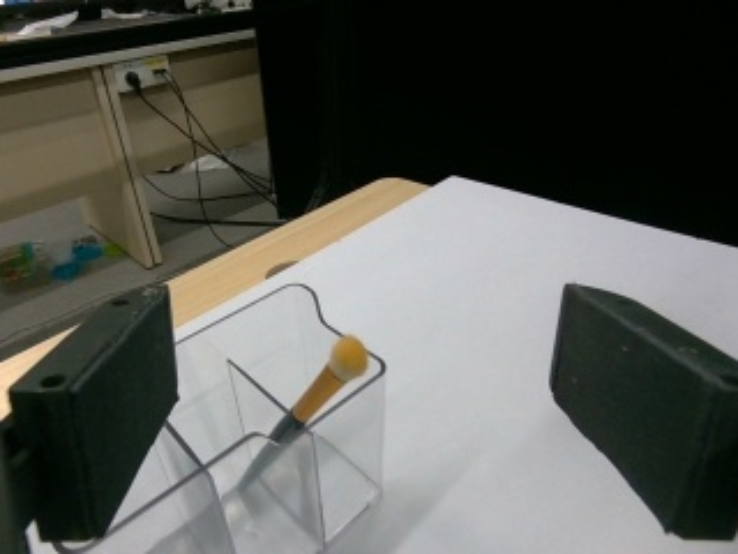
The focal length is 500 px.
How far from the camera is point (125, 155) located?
1.48 metres

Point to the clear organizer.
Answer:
(298, 451)

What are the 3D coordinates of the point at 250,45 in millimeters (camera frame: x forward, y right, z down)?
(1653, -402, -782)

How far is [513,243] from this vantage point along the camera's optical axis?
18.35 inches

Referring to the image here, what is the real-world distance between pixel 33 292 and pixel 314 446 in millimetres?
1813

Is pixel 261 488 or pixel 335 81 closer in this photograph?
pixel 261 488

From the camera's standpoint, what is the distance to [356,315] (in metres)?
0.38

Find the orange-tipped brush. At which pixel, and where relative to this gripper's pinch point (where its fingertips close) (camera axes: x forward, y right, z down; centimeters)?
(328, 384), offset (3.7, -1.2, 2.5)

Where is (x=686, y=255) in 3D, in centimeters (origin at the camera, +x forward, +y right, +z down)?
(44.2, 26.4, -1.8)

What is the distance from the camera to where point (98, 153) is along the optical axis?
1434 millimetres

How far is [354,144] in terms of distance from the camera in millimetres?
1403

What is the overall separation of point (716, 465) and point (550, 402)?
25.5 centimetres

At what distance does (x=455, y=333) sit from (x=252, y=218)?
1755 mm

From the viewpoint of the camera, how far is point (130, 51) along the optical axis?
1364mm

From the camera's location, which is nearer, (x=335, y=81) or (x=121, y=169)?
(x=335, y=81)

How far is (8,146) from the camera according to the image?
1245 millimetres

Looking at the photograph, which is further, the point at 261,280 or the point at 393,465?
the point at 261,280

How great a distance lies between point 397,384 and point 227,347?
0.14 metres

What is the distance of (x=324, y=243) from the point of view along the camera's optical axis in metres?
0.52
